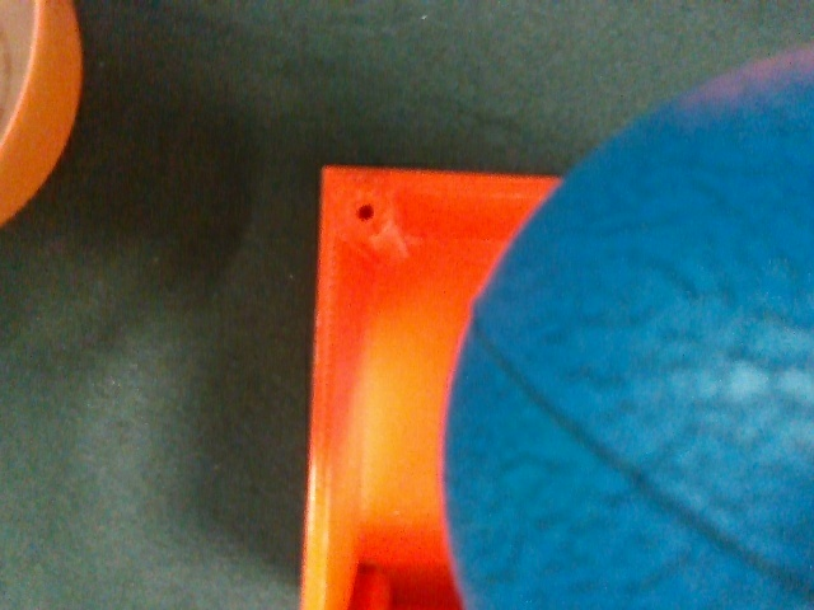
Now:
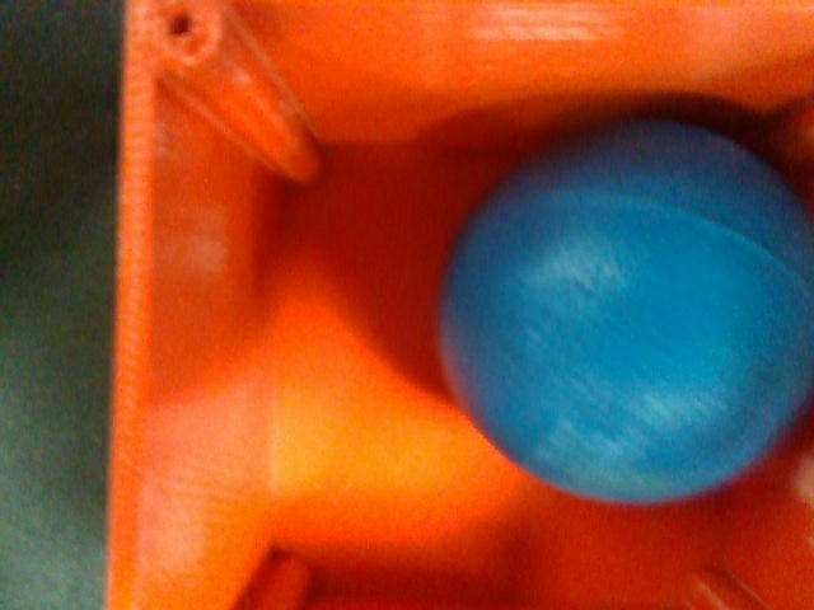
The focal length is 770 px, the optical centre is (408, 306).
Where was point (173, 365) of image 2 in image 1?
[334, 430]
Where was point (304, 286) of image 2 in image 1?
[391, 348]
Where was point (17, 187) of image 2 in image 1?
[162, 262]
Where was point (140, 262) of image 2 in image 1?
[326, 364]
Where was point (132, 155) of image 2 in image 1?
[324, 293]
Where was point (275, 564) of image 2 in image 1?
[364, 573]
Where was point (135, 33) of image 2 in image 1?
[333, 212]
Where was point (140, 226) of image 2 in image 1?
[327, 340]
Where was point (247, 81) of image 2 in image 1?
[393, 233]
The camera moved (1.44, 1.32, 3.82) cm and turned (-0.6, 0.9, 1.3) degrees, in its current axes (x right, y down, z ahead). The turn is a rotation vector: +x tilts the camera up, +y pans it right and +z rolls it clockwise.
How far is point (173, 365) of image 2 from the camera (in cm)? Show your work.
Match in image 1: (334, 430)
Lens distortion: small
With the camera's turn undone = (334, 430) rotated by (0.6, -0.9, -1.3) degrees = (325, 424)
Shift in x = 325 - 173 = 152 px
Pixels from centre = 325 - 408 = -83 px
Depth = (focal length · move right - pixels from centre · move ahead) / shift = (770 · 1.44 - (-83) · 3.82) / 152 = (1108.8 - (-317.06)) / 152 = 1425.86 / 152 = 9.4 cm
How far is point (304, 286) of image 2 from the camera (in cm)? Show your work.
Match in image 1: (391, 348)
Lens distortion: small
With the camera's turn undone = (391, 348) rotated by (0.6, -0.9, -1.3) degrees = (380, 340)
Shift in x = 380 - 304 = 76 px
Pixels from centre = 380 - 408 = -28 px
Depth = (focal length · move right - pixels from centre · move ahead) / shift = (770 · 1.44 - (-28) · 3.82) / 76 = (1108.8 - (-106.96)) / 76 = 1215.76 / 76 = 16.0 cm
